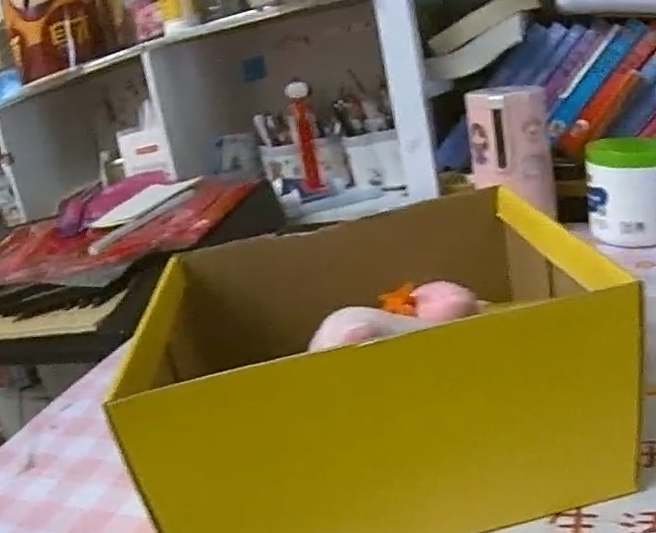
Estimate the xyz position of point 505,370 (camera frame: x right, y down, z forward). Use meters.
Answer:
(0.075, 0.043, 0.284)

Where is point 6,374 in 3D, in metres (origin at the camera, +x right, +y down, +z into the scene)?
(-0.741, 0.204, 1.450)

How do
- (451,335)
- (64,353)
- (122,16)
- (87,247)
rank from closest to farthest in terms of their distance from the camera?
(451,335), (64,353), (87,247), (122,16)

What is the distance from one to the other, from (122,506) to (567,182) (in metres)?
0.591

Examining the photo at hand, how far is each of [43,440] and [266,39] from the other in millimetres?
842

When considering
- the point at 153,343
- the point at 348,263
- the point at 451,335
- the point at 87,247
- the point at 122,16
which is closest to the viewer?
the point at 451,335

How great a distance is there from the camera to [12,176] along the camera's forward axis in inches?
47.58

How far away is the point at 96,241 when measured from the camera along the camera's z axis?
0.861 meters

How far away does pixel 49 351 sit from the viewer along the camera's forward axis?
0.758m

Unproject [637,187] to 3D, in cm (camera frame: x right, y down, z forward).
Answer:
(29.0, -8.7, 61.7)

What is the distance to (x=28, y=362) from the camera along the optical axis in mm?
788

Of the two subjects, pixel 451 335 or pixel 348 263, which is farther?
pixel 348 263

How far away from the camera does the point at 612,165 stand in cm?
62.6

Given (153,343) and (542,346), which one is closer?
(542,346)

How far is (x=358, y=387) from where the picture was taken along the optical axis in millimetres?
281

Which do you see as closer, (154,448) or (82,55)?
(154,448)

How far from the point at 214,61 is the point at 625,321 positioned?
0.976 m

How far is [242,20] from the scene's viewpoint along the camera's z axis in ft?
2.948

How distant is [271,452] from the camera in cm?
28.8

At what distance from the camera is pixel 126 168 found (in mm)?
1122

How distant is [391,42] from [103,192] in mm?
514

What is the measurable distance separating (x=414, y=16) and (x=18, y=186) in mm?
813

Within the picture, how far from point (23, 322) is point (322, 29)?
2.156 ft
